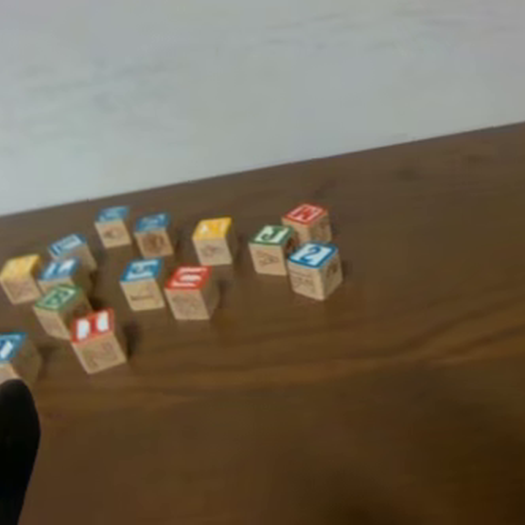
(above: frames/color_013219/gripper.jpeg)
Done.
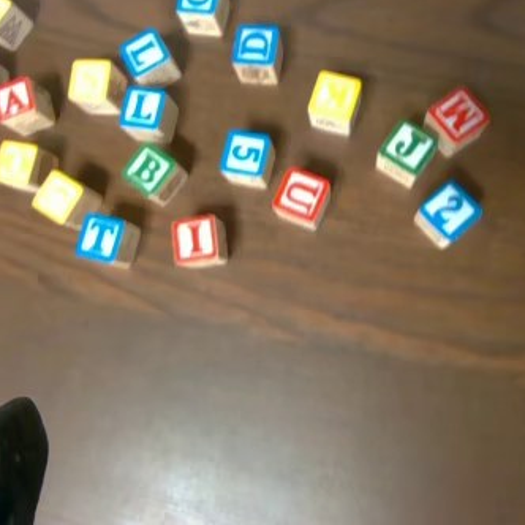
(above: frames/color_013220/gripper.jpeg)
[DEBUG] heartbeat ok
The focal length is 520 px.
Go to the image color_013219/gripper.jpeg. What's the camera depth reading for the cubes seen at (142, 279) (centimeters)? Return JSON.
{"estimate_cm": 40}
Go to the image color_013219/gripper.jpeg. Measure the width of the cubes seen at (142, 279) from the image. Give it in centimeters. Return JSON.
{"estimate_cm": 3}
